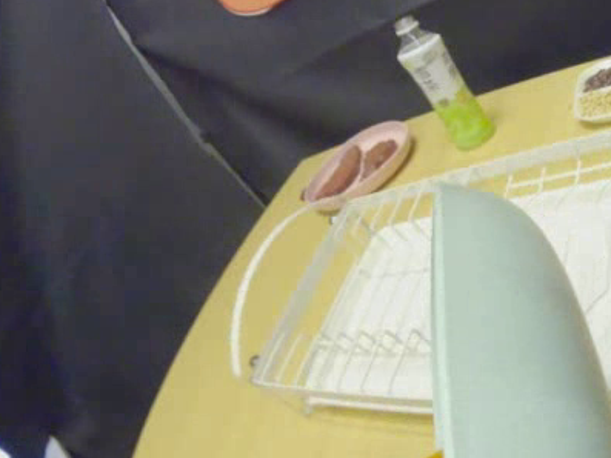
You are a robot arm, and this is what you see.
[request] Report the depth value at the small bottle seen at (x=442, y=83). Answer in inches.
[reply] Somewhere near 24.0in.
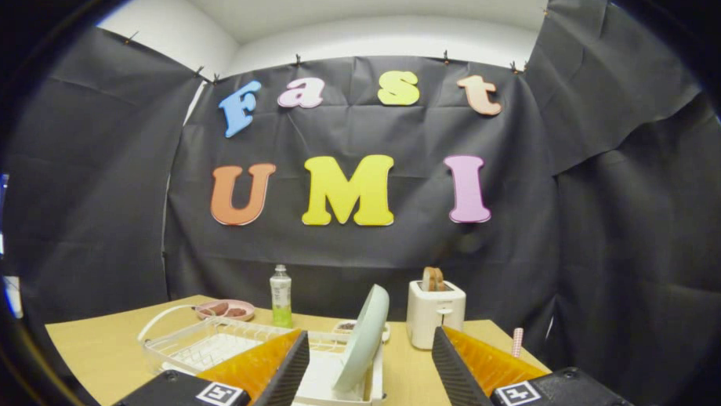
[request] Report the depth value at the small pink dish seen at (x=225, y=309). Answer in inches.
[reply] Somewhere near 28.5in.
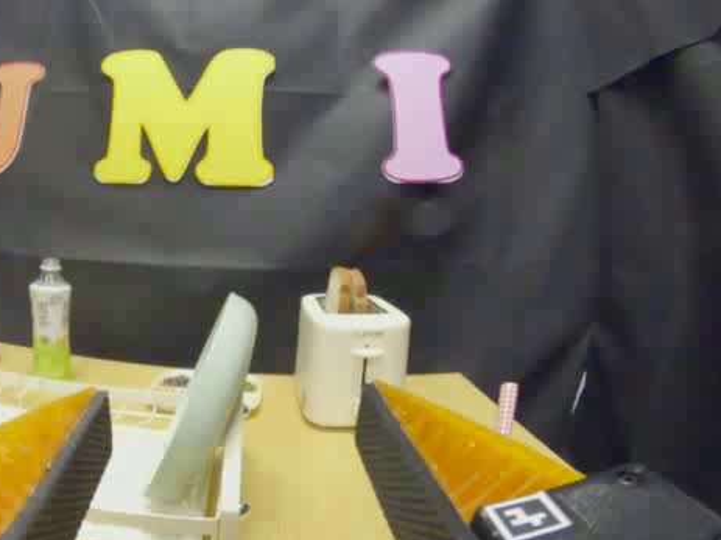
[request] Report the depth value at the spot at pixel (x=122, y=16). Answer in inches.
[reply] Somewhere near 33.0in.
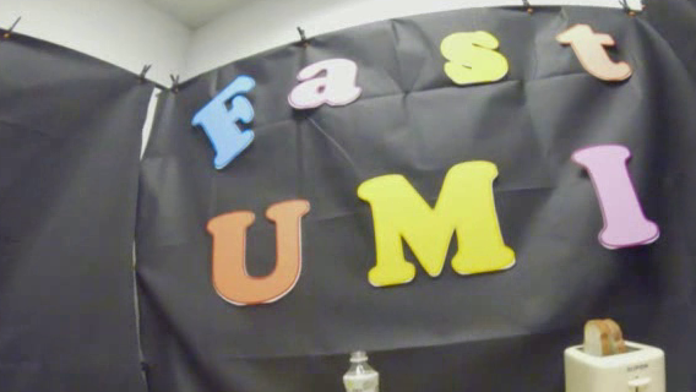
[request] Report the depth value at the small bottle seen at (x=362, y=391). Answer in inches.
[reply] Somewhere near 23.0in.
